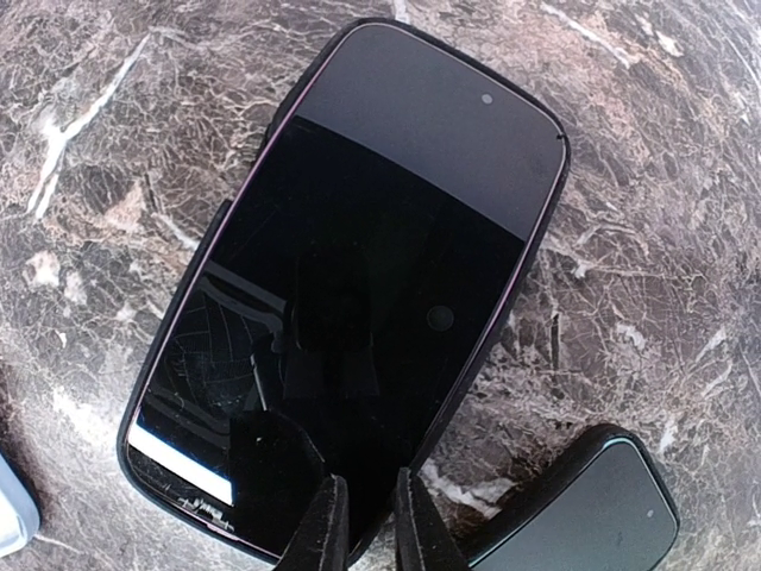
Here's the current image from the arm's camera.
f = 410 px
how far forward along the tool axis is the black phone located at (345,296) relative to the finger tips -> 2.2 cm
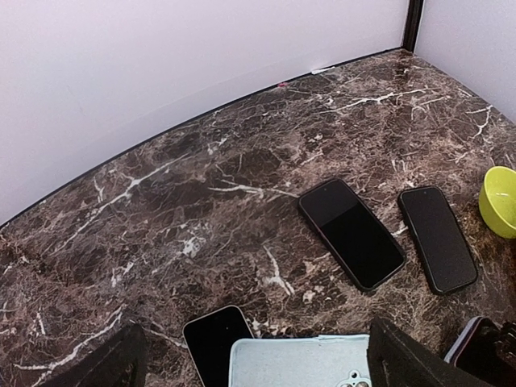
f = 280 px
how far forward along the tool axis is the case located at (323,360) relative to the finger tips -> 8.8 cm
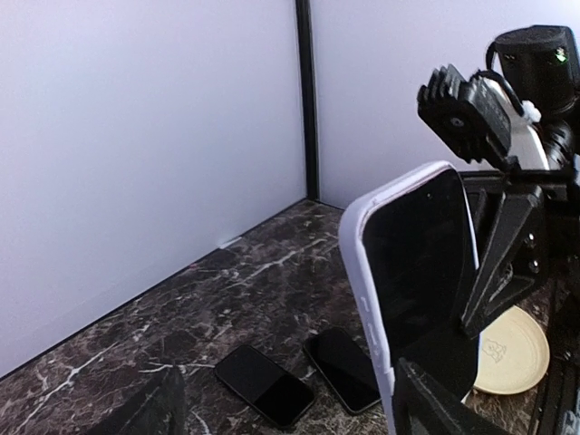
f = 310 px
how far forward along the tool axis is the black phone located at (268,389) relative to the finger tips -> 19.9 cm
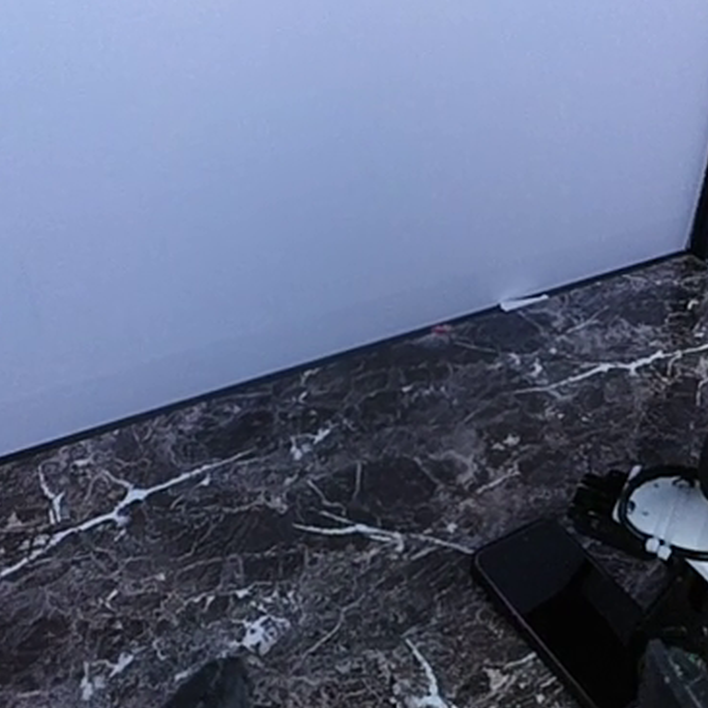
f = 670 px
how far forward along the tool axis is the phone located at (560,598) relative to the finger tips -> 24.1 cm
